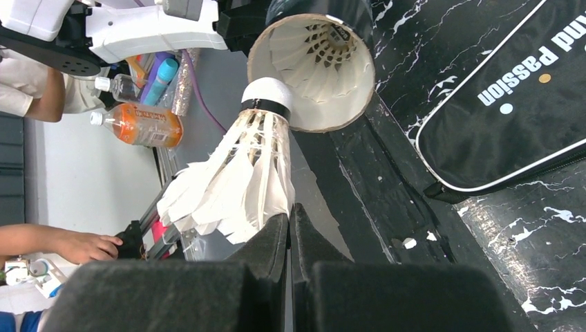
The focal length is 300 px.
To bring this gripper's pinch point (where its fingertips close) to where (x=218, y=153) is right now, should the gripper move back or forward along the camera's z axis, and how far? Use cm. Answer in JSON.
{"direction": "back", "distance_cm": 2.0}

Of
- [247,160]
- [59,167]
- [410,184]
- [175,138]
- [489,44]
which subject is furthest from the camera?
[59,167]

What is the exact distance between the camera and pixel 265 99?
146 millimetres

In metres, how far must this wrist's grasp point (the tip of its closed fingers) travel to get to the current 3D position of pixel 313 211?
0.34

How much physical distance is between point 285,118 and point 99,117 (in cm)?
69.4

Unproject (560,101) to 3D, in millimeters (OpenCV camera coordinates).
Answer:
(242, -61, 268)

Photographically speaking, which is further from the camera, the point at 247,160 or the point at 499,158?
the point at 499,158

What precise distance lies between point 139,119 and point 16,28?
0.35m

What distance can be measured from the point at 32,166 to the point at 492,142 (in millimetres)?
2551

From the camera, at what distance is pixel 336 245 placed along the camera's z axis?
1.464ft

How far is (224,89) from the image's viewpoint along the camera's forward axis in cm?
67.2

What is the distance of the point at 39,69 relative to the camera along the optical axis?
1264mm

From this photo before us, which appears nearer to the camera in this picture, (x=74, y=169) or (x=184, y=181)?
(x=184, y=181)

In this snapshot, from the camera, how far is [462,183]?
1.015ft

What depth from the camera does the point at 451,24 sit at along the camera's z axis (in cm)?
34.8

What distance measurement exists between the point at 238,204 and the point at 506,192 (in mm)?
307

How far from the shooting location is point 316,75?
162 millimetres

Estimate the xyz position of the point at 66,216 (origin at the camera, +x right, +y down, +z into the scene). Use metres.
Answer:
(-1.508, 0.317, 1.964)

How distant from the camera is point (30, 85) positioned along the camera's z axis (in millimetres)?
1250

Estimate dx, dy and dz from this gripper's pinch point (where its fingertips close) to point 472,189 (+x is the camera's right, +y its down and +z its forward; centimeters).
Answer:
(18.3, 0.0, 15.2)

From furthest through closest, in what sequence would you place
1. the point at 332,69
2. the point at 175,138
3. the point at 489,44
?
the point at 175,138 → the point at 489,44 → the point at 332,69

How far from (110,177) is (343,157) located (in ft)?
7.71

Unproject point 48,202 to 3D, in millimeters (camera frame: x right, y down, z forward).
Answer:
(-1604, 217, 1933)

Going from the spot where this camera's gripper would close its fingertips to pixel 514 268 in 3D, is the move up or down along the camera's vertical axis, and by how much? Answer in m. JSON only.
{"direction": "down", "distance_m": 0.081}

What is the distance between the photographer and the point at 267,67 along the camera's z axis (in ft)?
0.50

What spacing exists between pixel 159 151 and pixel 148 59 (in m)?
0.27

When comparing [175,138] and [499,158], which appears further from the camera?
[175,138]
